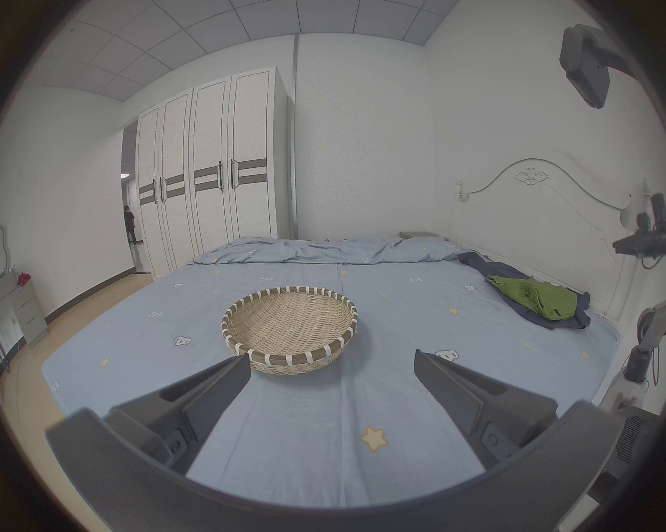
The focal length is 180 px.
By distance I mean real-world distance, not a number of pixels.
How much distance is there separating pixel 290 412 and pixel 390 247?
0.928 m

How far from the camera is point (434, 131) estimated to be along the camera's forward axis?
154.9 cm

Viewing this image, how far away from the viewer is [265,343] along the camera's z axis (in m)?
0.360

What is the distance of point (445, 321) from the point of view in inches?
16.81

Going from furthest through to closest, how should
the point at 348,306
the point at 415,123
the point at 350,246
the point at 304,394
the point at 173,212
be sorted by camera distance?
the point at 415,123
the point at 173,212
the point at 350,246
the point at 348,306
the point at 304,394

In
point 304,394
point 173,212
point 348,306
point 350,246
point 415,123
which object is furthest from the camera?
point 415,123

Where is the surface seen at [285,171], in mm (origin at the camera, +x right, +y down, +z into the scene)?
(-462, -914, 1590)

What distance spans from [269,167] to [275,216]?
1.283 feet

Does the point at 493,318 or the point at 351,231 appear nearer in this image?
the point at 493,318

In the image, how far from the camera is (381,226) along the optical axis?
191.8cm

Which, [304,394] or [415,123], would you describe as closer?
[304,394]

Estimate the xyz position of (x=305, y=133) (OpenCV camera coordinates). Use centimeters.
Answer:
(-28.0, -136.1, 157.8)

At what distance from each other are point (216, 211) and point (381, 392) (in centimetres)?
163.7

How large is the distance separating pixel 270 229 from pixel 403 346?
4.336ft

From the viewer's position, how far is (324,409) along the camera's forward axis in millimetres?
227

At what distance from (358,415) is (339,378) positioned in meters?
0.075

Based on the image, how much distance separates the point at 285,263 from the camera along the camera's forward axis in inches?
35.75

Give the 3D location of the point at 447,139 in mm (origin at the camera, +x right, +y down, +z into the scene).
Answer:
(1108, -1235, 1333)

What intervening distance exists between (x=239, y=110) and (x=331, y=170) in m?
1.019

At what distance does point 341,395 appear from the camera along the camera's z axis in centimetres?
25.1

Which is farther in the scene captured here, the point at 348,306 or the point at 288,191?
the point at 288,191

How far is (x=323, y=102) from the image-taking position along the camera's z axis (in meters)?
1.462

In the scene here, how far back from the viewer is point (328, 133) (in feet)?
5.215
